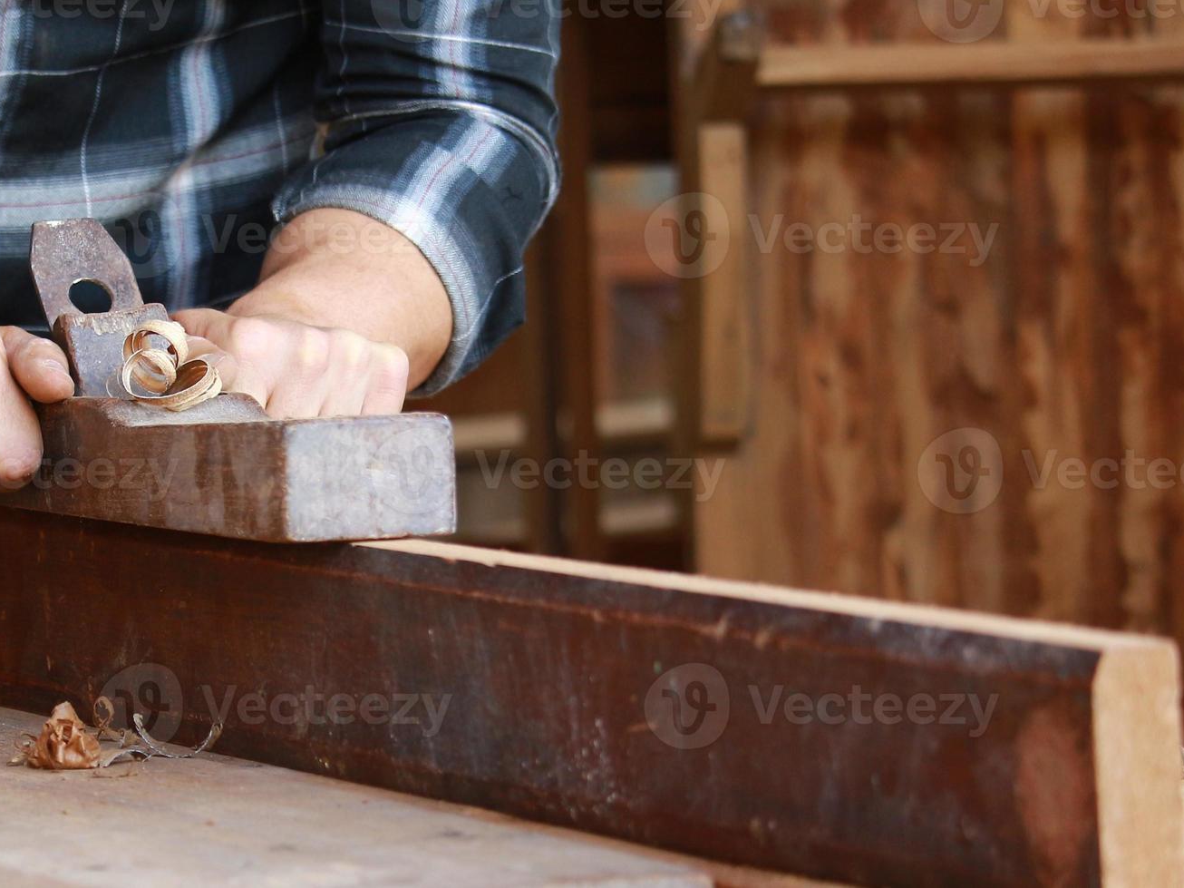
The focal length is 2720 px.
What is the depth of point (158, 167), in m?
1.371
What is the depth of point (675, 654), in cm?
86.9
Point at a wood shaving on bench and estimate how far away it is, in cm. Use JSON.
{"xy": [97, 742], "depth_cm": 99.4}
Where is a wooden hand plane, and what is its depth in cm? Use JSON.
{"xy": [211, 434], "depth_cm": 98.5}
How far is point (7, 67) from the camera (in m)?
1.307
